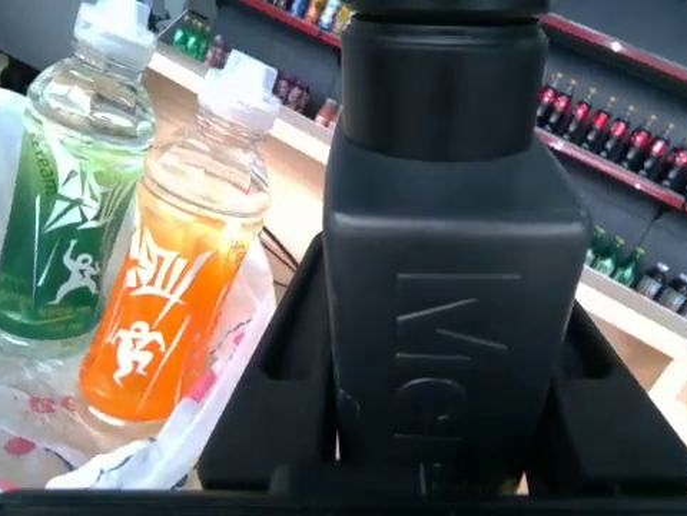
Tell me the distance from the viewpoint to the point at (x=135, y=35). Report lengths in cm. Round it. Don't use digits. twenty-six centimetres
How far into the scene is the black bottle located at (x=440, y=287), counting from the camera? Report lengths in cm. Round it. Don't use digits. six centimetres
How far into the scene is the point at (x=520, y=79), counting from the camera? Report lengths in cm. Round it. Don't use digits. six centimetres
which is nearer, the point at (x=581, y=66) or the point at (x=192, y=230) the point at (x=192, y=230)
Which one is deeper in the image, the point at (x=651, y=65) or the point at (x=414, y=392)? the point at (x=651, y=65)
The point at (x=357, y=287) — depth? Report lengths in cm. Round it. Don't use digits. six centimetres
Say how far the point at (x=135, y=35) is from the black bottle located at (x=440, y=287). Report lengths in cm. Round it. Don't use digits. twenty-seven centimetres
